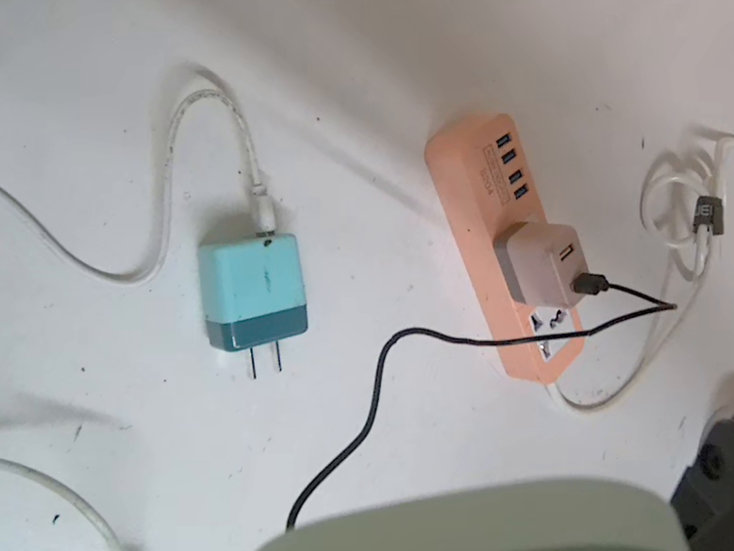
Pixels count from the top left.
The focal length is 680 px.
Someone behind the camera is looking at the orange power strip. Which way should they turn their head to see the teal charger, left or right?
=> Left.
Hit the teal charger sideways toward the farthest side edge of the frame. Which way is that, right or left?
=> Right.
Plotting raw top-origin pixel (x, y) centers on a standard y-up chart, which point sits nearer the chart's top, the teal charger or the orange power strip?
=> The teal charger.
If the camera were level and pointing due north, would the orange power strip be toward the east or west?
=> East.
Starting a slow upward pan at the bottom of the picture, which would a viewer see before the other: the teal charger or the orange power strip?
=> The teal charger.
